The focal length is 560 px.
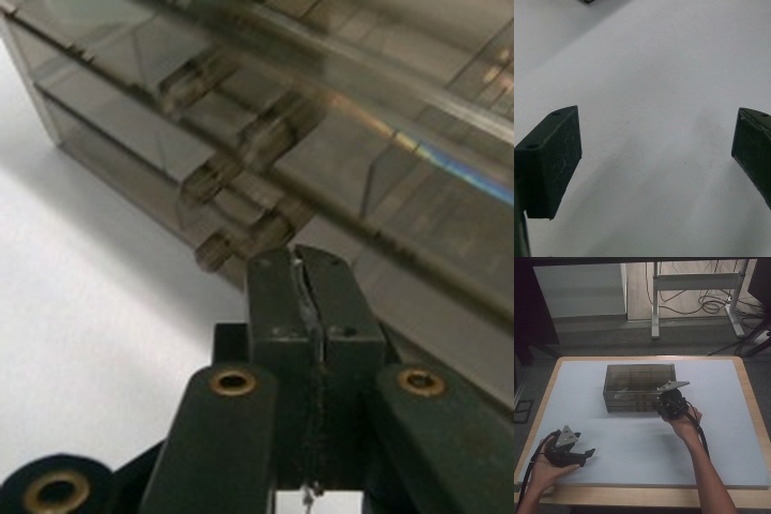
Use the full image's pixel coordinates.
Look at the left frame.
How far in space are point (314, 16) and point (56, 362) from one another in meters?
0.19

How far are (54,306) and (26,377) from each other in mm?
27

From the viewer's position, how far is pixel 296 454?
79mm

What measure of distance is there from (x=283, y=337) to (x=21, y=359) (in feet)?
0.47

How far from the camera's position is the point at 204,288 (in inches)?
7.85

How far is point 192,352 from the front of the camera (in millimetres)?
187

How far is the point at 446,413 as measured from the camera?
65 mm

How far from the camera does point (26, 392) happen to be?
0.18m

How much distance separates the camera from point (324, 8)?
0.857 feet

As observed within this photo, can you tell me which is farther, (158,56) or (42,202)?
(42,202)

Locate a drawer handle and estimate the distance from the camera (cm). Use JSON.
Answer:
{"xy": [262, 230], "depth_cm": 14.6}

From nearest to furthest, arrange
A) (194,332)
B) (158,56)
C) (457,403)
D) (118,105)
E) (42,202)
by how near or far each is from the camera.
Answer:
1. (457,403)
2. (158,56)
3. (118,105)
4. (194,332)
5. (42,202)

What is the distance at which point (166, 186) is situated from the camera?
18.6 centimetres

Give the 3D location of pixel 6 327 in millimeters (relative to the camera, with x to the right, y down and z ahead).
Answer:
(-90, 25, 196)

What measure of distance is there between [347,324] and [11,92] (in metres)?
0.24

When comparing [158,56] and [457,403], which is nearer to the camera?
[457,403]

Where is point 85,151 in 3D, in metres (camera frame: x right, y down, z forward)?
(-0.069, -0.042, 0.220)

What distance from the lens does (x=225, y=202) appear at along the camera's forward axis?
5.98 inches
